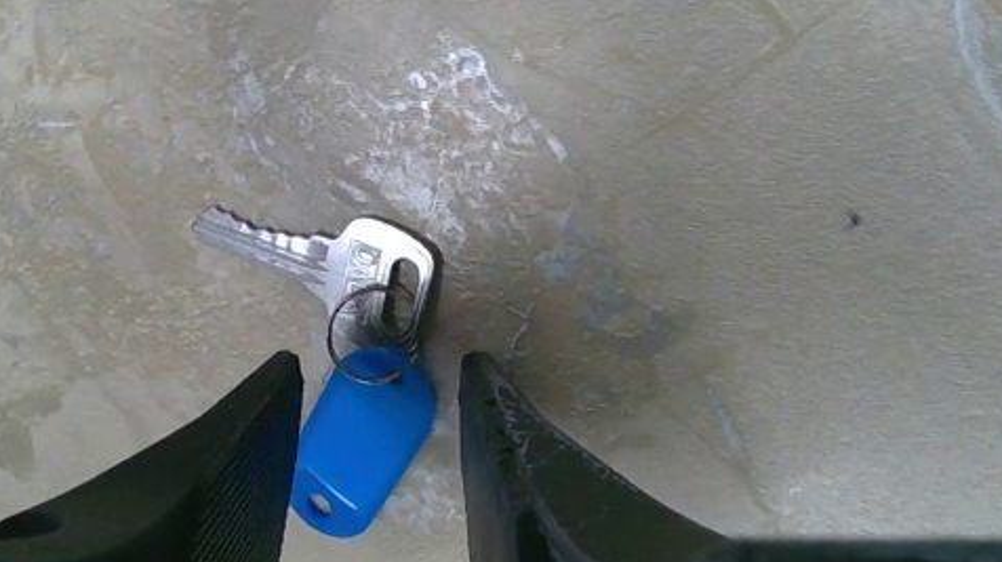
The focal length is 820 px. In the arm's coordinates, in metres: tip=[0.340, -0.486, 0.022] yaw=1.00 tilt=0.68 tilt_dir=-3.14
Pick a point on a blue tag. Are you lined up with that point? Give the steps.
Blue tag: pixel (365, 432)
Where the gripper would land if it went straight down: (386, 374)
Error right in the picture: about -0.003 m
Error up in the picture: about -0.010 m
Picture right, in the arm's axes = (cos(yaw), sin(yaw)) = (cos(1.00), sin(1.00)) = (0.540, 0.841)
Picture up, in the arm's axes = (-sin(yaw), cos(yaw)) = (-0.841, 0.540)
Move = error right * picture right + error up * picture up = -0.003 * (0.540, 0.841) + (-0.010) * (-0.841, 0.540) = (0.007, -0.008) m
Goal = tip + move = (0.340, -0.486) + (0.007, -0.008) = (0.347, -0.494) m
Length of the move = sqrt(0.007^2 + (-0.008)^2) = 0.011 m
Lined up (within 0.02 m)? 0.011 < 0.02, so yes
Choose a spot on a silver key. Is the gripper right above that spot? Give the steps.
Silver key: pixel (356, 262)
Where the gripper would land if it went straight down: (386, 374)
Error right in the picture: about -0.010 m
Error up in the picture: about 0.019 m
Picture right, in the arm's axes = (cos(yaw), sin(yaw)) = (cos(1.00), sin(1.00)) = (0.540, 0.841)
Picture up, in the arm's axes = (-sin(yaw), cos(yaw)) = (-0.841, 0.540)
Move = error right * picture right + error up * picture up = -0.010 * (0.540, 0.841) + 0.019 * (-0.841, 0.540) = (-0.021, 0.002) m
Goal = tip + move = (0.340, -0.486) + (-0.021, 0.002) = (0.319, -0.484) m
Length of the move = sqrt((-0.021)^2 + 0.002^2) = 0.021 m
Lined up (within 0.02 m)? 0.021 >= 0.02, so no
